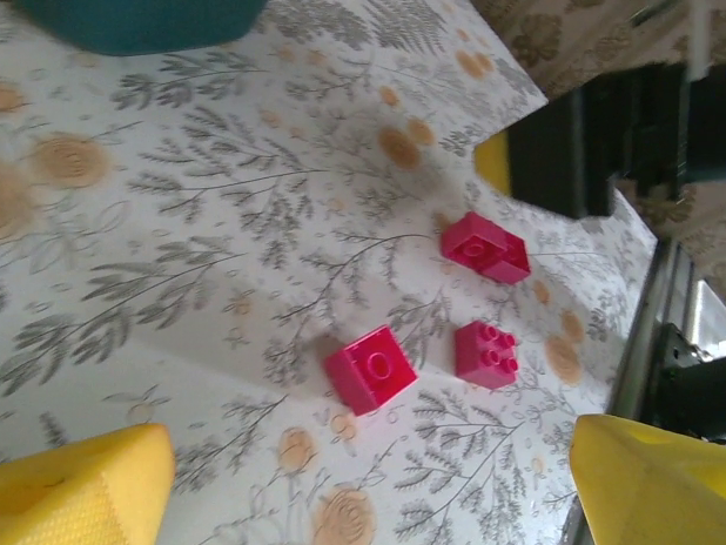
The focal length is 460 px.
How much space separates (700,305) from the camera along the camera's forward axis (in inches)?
21.99

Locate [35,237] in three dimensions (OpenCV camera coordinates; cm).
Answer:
(-12.9, -1.4, 17.8)

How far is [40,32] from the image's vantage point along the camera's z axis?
0.724 ft

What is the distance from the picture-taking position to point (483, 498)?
9.58 inches

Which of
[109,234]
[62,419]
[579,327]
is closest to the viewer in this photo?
[62,419]

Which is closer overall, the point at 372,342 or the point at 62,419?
the point at 62,419

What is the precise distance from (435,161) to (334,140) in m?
0.099

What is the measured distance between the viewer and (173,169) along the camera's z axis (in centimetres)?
22.8

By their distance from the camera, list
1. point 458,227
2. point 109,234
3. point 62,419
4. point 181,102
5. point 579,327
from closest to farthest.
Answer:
point 62,419, point 109,234, point 181,102, point 458,227, point 579,327

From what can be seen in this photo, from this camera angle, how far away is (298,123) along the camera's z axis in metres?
0.297

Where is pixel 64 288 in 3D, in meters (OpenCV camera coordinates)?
(-0.116, 0.006, 0.176)

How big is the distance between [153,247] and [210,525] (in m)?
0.117

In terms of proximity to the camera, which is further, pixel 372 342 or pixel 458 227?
pixel 458 227

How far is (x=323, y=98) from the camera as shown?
0.324 metres

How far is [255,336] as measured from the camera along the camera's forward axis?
21.3 cm

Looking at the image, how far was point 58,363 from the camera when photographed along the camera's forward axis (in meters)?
0.164

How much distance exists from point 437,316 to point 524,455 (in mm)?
99

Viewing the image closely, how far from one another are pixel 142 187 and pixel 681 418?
1.429ft

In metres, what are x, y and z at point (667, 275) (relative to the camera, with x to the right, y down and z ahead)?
(0.370, 0.004, 0.551)

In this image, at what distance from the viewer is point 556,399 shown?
317 mm

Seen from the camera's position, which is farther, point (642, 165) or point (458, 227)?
point (458, 227)

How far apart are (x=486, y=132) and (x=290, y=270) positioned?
0.296 m

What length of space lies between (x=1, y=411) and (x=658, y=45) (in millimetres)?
684
